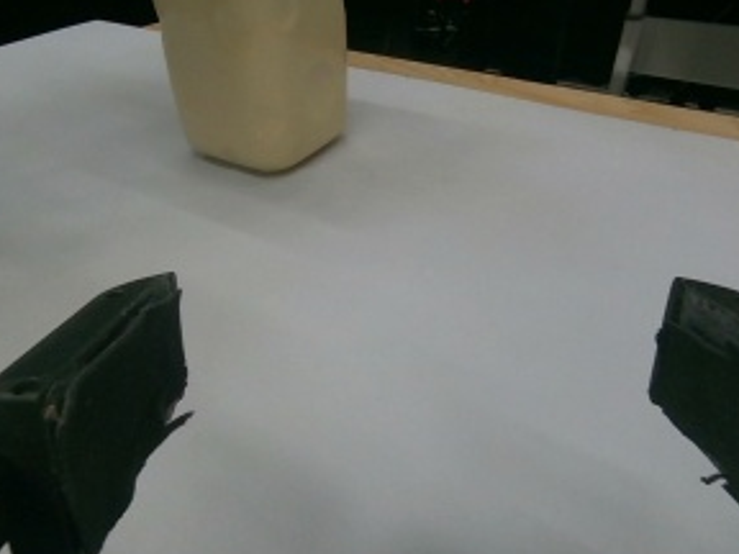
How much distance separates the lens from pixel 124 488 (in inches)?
2.83

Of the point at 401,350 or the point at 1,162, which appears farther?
the point at 1,162

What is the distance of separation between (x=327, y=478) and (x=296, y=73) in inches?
8.21

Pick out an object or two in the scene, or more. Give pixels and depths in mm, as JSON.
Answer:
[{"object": "cream container", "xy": [255, 65], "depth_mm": 276}]

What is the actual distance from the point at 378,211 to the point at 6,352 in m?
0.176

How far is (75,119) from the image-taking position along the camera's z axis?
1.291 feet

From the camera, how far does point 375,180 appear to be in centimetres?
31.5

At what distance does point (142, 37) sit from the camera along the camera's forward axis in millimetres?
556

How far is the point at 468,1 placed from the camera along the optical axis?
178.5cm

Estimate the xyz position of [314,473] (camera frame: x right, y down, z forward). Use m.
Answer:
(-0.017, 0.060, 0.171)

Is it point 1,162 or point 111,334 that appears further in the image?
point 1,162

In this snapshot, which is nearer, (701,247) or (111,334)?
(111,334)

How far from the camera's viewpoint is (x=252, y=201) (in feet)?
0.984

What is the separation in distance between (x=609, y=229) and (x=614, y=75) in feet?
4.978

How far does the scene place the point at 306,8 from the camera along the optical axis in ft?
0.918

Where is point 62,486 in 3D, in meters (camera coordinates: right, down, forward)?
(-0.033, 0.023, 0.060)

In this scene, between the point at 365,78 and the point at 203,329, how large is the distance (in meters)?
0.300

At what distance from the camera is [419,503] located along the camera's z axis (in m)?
0.163
